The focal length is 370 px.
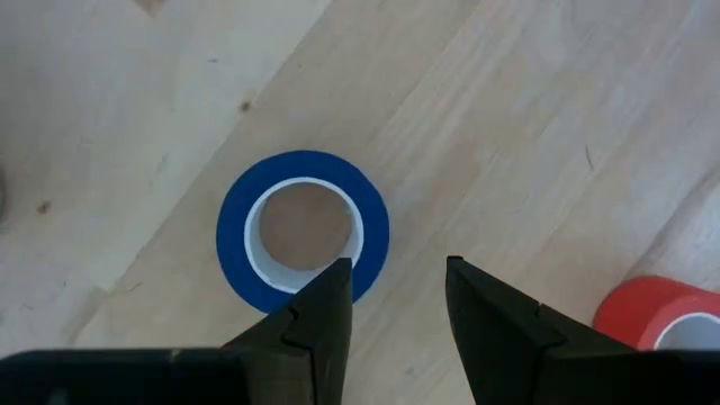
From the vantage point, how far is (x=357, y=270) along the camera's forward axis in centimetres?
13.1

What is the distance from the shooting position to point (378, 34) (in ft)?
0.480

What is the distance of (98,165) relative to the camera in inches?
5.35

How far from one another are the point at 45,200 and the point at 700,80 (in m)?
0.286

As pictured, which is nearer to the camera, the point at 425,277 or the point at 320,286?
the point at 320,286

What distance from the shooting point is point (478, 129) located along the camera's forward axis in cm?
15.7

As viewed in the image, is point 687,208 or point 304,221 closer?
point 304,221

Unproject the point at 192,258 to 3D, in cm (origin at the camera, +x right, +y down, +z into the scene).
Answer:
(-6.8, 2.1, 14.5)

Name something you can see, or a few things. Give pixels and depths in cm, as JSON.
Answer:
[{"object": "blue roll", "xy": [304, 230], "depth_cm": 15.0}]

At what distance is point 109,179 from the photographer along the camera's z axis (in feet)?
0.449

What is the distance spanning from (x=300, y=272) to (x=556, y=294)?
120 mm

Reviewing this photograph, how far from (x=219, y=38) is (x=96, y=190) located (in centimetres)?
7.4

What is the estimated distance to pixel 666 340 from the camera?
0.537ft

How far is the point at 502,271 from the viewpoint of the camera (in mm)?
166

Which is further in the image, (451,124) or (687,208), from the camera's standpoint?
(687,208)

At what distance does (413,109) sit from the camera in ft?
0.498

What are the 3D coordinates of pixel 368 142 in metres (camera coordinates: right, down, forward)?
(0.002, -0.026, 0.150)

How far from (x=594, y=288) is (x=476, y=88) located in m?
0.112
